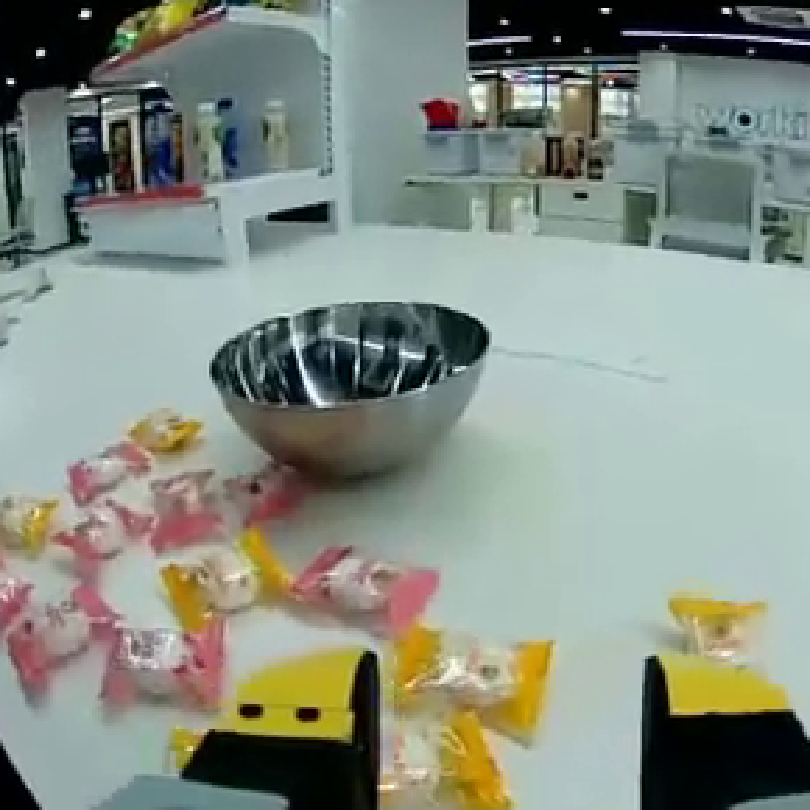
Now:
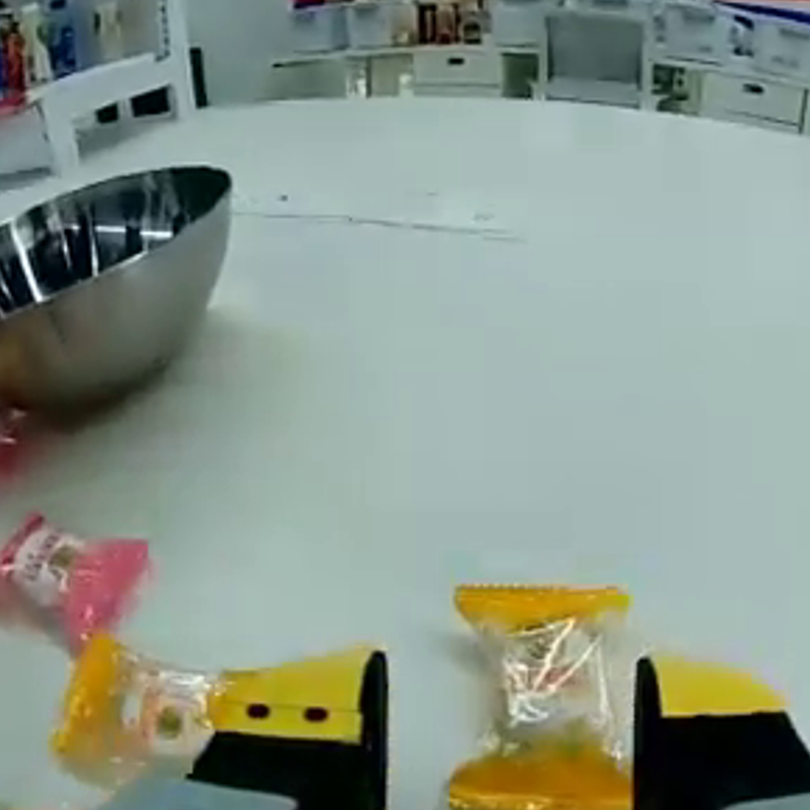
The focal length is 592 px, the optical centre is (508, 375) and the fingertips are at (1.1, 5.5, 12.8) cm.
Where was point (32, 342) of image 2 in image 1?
[340, 428]
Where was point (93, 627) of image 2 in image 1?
[404, 625]
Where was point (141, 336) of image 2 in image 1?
[415, 437]
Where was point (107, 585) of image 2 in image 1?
[412, 599]
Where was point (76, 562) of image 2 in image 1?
[395, 581]
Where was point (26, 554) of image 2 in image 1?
[345, 572]
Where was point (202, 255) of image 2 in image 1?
[467, 385]
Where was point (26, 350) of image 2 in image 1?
[332, 433]
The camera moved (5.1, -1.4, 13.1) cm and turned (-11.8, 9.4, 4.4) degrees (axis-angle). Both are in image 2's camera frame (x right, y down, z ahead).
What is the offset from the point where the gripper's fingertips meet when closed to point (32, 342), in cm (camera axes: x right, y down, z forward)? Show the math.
Match in image 1: (340, 428)
Lens distortion: too large to triangulate
Depth by eye ≈ 18.0 cm
Right of the camera ≈ -19.1 cm
Down from the camera ≈ -1.3 cm
Offset = (right, down, depth) − fingertips = (-19.1, -1.3, 18.0) − (1.1, 5.5, 12.8) = (-20.2, -6.8, 5.2) cm
Between the fingers? no
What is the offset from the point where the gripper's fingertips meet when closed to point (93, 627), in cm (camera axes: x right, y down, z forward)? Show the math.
Match in image 1: (404, 625)
Lens distortion: too large to triangulate
Depth by eye ≈ 15.4 cm
Right of the camera ≈ -14.4 cm
Down from the camera ≈ 8.8 cm
Offset = (right, down, depth) − fingertips = (-14.4, 8.8, 15.4) − (1.1, 5.5, 12.8) = (-15.5, 3.3, 2.6) cm
Between the fingers? no
